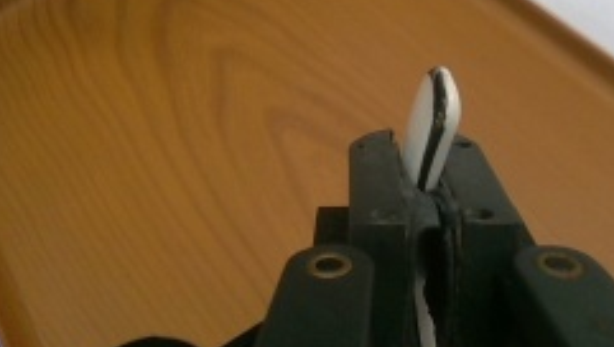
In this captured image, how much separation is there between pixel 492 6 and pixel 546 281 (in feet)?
0.740

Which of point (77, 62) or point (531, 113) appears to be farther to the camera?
point (77, 62)

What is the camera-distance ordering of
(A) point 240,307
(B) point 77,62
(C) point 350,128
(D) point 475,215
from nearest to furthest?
(D) point 475,215
(A) point 240,307
(C) point 350,128
(B) point 77,62

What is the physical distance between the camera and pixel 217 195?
0.247m

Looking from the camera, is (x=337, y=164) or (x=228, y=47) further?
(x=228, y=47)

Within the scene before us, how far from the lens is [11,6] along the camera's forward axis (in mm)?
337

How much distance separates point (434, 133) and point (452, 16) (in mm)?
195

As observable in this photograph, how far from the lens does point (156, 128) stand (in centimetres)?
27.2

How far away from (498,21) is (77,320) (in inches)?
8.96

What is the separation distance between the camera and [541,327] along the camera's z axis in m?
0.061

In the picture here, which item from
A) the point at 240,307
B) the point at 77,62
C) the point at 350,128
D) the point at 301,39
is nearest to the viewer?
the point at 240,307

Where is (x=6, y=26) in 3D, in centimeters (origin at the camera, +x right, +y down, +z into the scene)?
(-17.1, -8.4, 33.0)

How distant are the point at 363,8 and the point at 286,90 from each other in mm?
60

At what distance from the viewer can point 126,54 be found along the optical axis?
298 mm

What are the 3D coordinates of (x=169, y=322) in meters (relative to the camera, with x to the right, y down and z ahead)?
(-0.053, 0.058, 0.227)

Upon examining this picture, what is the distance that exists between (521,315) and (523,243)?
0.012 m

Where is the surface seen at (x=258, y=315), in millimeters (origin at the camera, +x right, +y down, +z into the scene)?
(-18, 54, 219)

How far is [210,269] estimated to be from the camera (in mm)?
233

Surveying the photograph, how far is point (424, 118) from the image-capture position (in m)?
0.091

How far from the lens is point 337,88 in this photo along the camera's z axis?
0.848ft

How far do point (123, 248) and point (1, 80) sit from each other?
0.441ft

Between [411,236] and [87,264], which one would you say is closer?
[411,236]

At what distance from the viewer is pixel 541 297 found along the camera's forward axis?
6.3cm
